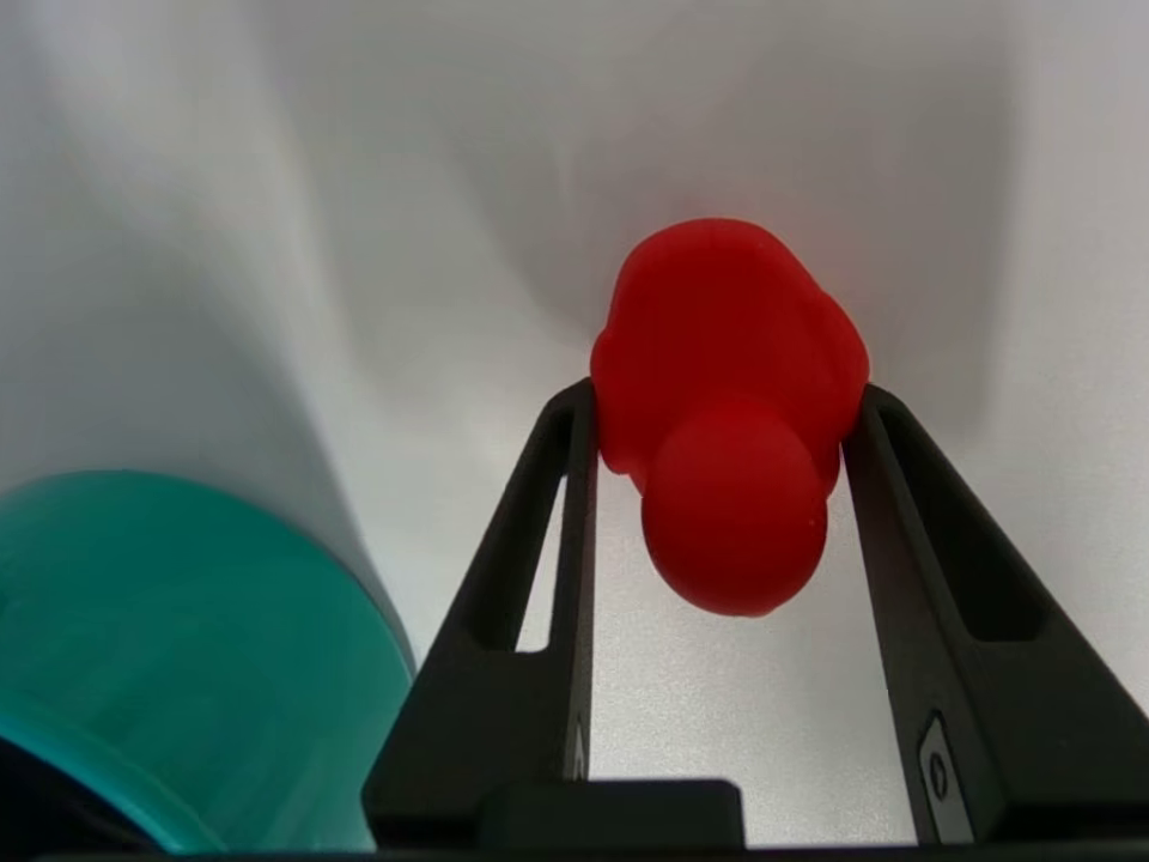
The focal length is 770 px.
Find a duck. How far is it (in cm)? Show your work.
Position in the image: (730, 384)
Opposite edges: (671, 588), (766, 230)
Apparent size = sqrt((766 - 671)**2 + (588 - 230)**2) = 370 px
Physical size ~ 4.9 cm
Distance = focal length * physical size / apparent size = 770 * 4.9 / 370 = 10.2 cm
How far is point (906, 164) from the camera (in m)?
0.123
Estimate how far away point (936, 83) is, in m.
0.119
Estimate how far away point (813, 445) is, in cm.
10.3
